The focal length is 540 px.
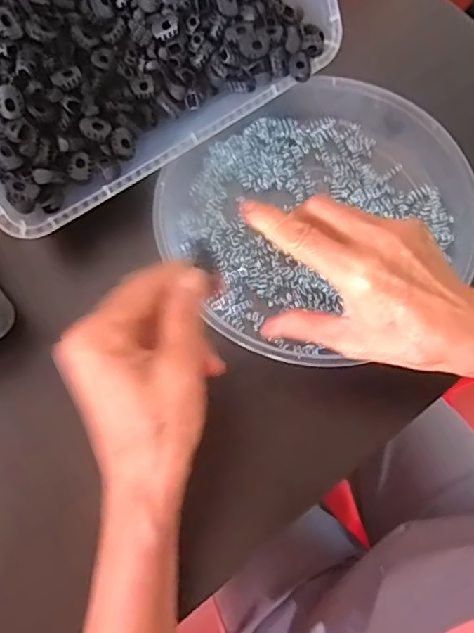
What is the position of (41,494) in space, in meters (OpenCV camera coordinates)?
(-0.141, 0.129, 0.411)

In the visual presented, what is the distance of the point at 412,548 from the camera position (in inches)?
15.83

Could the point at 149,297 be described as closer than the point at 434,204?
Yes

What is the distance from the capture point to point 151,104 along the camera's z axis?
0.419m

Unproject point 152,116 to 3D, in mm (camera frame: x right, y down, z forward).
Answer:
(-65, -155, 417)

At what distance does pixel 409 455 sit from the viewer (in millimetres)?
523

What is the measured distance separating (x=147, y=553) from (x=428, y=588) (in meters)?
0.201

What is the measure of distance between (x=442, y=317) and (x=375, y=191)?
0.170m

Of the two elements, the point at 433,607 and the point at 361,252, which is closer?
the point at 361,252

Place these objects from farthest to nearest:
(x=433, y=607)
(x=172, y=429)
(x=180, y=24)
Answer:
(x=180, y=24)
(x=433, y=607)
(x=172, y=429)

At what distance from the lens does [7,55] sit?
37.5 cm

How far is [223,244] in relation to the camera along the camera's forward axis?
1.363 feet

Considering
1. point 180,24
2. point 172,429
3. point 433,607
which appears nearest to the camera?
point 172,429

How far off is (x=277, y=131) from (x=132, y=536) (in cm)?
32.8

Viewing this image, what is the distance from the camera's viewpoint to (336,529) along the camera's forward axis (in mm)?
567

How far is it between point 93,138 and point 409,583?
37.7 centimetres

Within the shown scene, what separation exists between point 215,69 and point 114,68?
0.247 ft

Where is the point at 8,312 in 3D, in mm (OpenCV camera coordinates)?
(-158, -3, 392)

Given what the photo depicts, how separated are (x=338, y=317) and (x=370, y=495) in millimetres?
322

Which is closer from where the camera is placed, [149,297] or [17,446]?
[149,297]

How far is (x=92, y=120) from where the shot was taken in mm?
396

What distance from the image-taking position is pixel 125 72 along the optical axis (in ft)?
1.360

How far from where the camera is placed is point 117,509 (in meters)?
0.259
